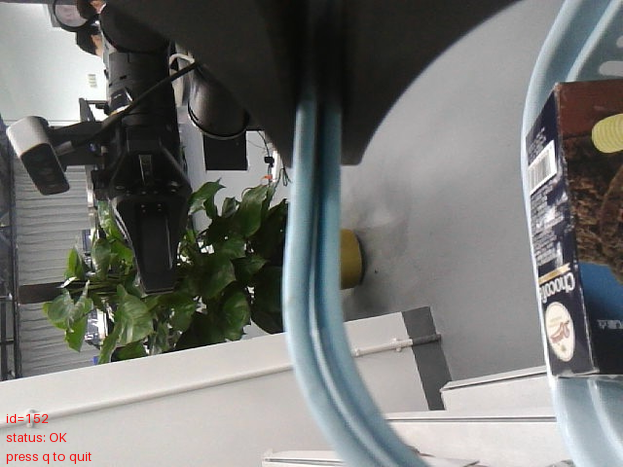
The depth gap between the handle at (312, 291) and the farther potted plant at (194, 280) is 1.63 m.
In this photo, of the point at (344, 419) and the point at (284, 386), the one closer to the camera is the point at (344, 419).
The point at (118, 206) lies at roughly 0.39 m from the camera.
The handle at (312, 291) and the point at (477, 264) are 1.41 m apart.
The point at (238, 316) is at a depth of 1.67 m.
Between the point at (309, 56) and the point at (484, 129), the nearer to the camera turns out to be the point at (309, 56).
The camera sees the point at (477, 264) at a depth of 1.42 m.
